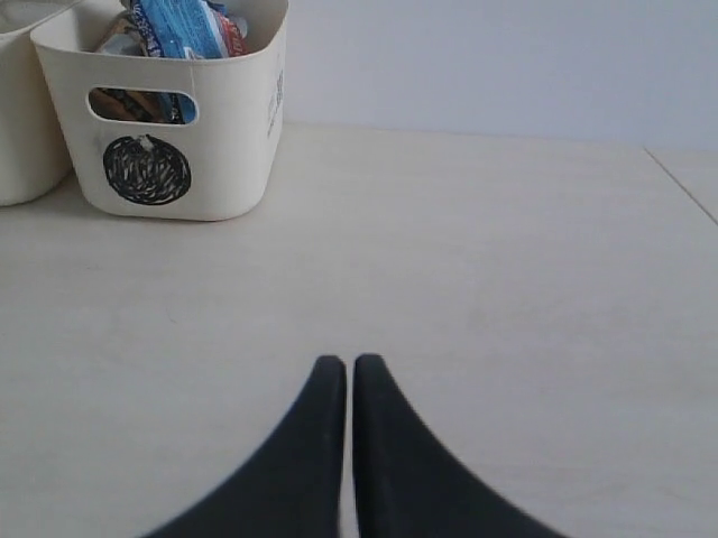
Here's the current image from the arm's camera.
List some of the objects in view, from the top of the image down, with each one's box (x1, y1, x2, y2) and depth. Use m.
1. white plastic basket: [31, 0, 288, 221], 0.440 m
2. blue snack bag: [128, 0, 247, 123], 0.491 m
3. brown snack bag: [90, 12, 165, 123], 0.496 m

